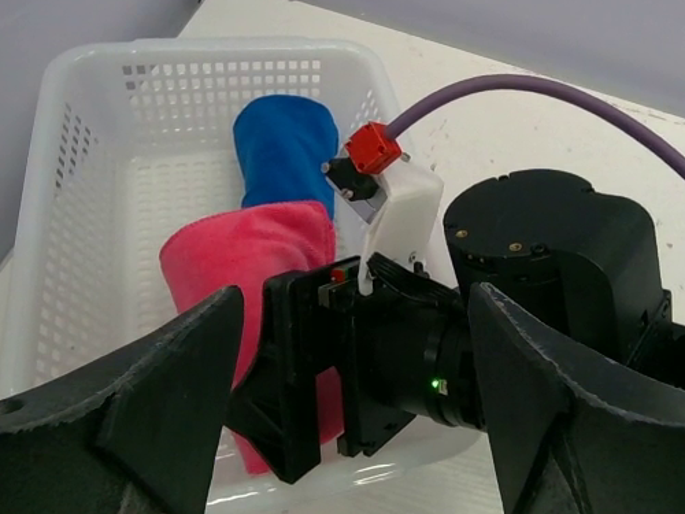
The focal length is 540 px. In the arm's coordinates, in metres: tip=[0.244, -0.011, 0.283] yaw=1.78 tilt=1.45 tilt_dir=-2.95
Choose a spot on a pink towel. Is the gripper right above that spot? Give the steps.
Pink towel: at (239, 248)
Spot straight below the gripper: (308, 463)
Gap right in the picture ≈ -0.057 m
Gap up in the picture ≈ 0.107 m
Picture right, in the arm's axes = (cos(yaw), sin(yaw)) = (cos(1.78), sin(1.78)) = (-0.208, 0.978)
Picture up, in the arm's axes = (-sin(yaw), cos(yaw)) = (-0.978, -0.208)
Move = gap right × picture right + gap up × picture up = -0.057 × (-0.208, 0.978) + 0.107 × (-0.978, -0.208) = (-0.093, -0.078) m
Target = tip + move = (0.244, -0.011) + (-0.093, -0.078) = (0.151, -0.089) m
Length of the move = √((-0.093)² + (-0.078)²) = 0.121 m
Lined up (within 0.02 m)? 0.121 ≥ 0.02, so no
